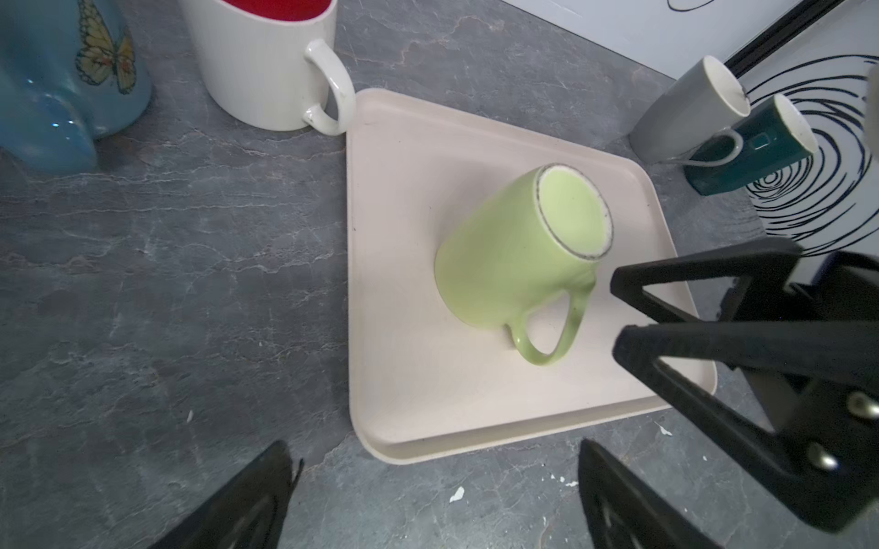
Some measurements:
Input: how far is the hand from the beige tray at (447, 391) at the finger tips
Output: 125 millimeters
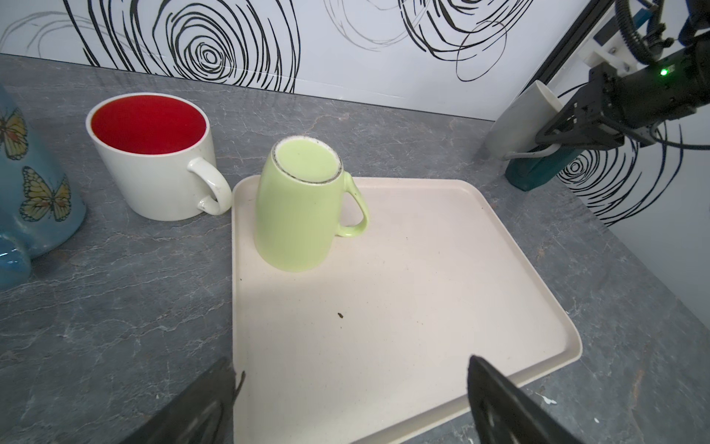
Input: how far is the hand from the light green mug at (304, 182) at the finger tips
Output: 125 millimeters
